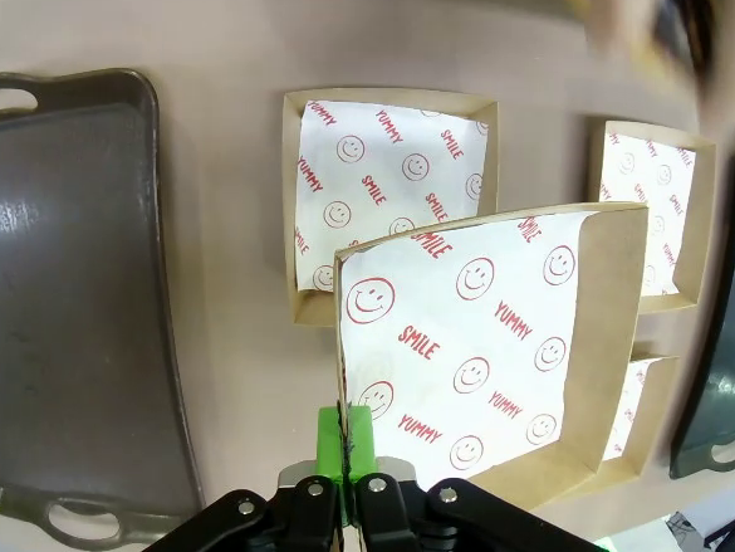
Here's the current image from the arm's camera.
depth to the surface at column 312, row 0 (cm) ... 26.0
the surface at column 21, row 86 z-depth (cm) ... 21.9
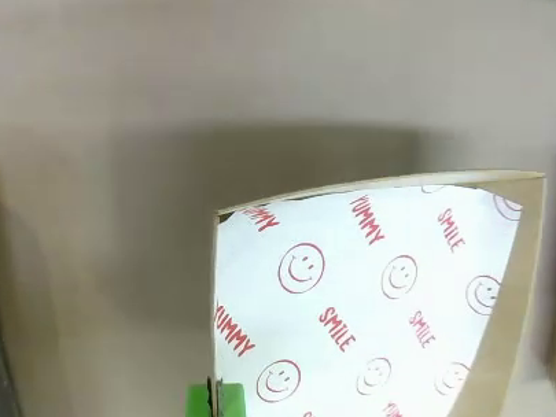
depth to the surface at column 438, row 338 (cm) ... 19.5
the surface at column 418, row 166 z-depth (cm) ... 23.1
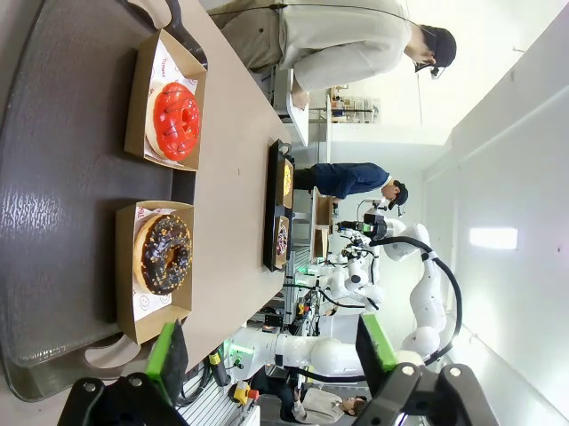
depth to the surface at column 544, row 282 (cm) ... 178.8
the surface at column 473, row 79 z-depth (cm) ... 369.1
